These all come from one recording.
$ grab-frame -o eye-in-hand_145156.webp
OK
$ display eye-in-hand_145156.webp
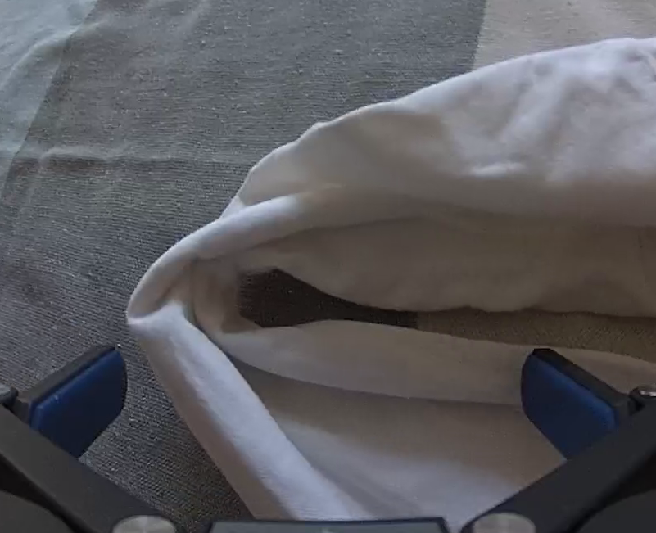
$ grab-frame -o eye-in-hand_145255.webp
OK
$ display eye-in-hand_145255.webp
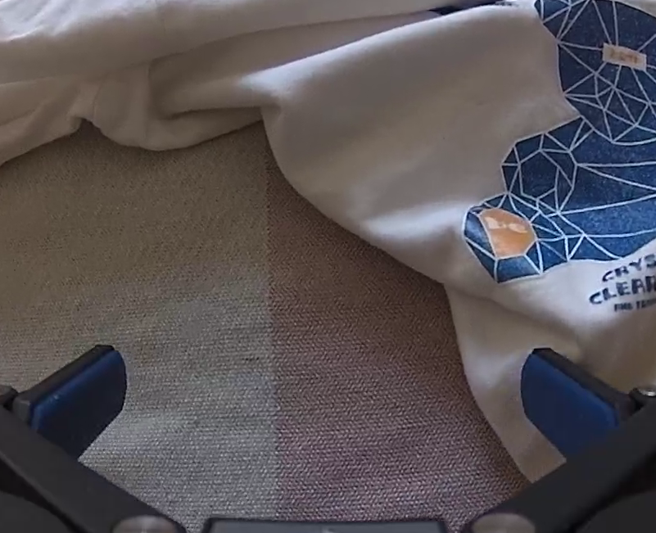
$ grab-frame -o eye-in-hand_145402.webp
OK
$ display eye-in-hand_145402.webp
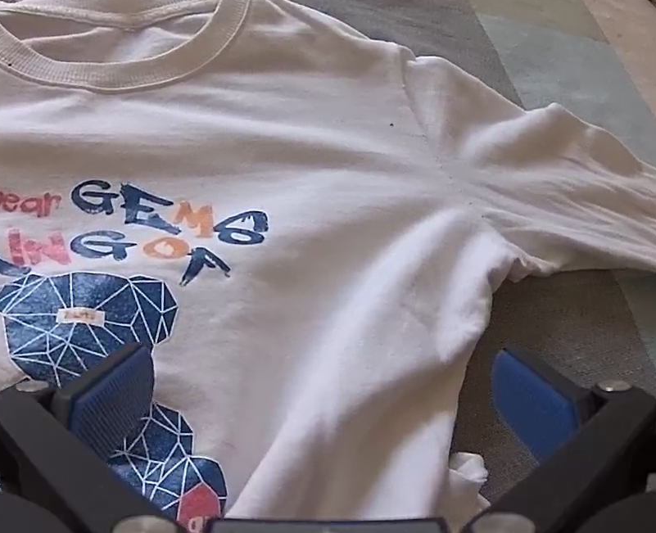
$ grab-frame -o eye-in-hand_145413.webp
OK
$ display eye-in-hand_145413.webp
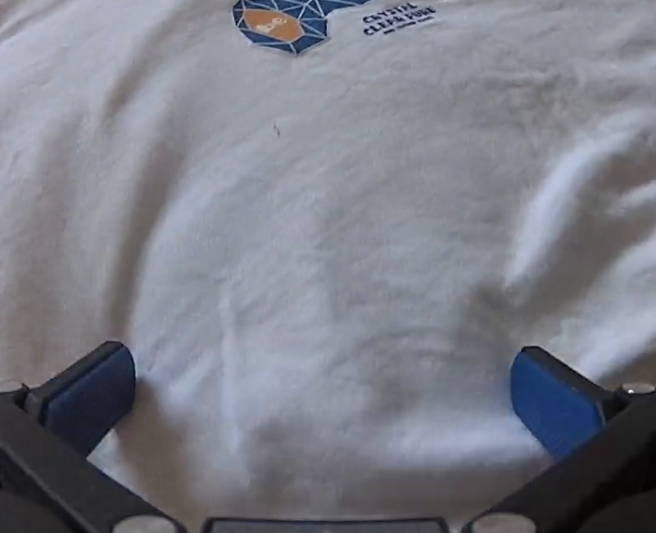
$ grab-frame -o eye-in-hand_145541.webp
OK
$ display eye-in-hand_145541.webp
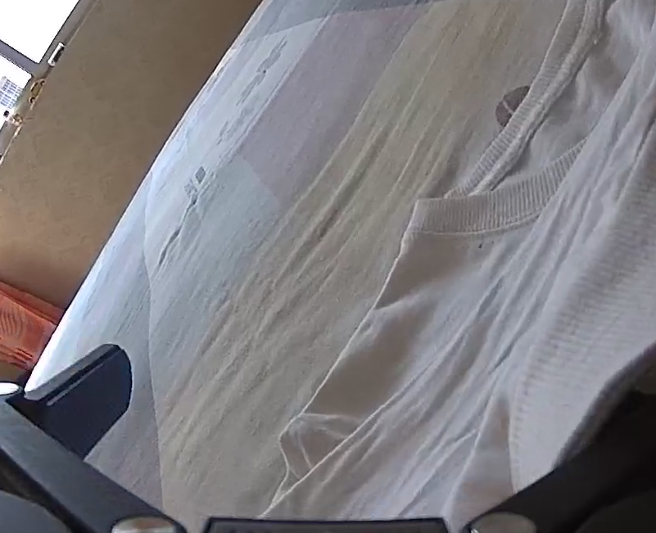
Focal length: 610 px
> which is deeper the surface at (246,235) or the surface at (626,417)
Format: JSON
{"value": "surface at (246,235)"}
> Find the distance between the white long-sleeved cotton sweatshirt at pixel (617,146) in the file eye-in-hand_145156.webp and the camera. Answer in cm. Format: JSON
{"value_cm": 13.2}
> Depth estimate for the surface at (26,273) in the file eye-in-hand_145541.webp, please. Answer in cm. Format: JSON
{"value_cm": 225.5}
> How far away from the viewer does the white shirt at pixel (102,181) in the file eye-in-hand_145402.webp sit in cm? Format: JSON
{"value_cm": 25.1}
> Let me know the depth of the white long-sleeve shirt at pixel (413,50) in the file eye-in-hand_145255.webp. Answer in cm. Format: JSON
{"value_cm": 18.5}
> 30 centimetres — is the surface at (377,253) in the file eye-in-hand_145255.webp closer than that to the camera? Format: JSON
{"value": true}
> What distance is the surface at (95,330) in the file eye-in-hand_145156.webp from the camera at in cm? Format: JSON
{"value_cm": 22.9}
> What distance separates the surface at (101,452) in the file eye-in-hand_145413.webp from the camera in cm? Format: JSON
{"value_cm": 13.8}
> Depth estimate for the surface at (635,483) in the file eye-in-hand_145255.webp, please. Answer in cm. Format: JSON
{"value_cm": 7.5}
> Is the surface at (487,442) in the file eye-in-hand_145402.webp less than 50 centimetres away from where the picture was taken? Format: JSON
{"value": true}
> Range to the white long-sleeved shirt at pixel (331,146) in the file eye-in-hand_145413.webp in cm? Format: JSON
{"value_cm": 18.9}
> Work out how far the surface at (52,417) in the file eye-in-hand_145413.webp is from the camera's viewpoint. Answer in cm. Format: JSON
{"value_cm": 9.7}
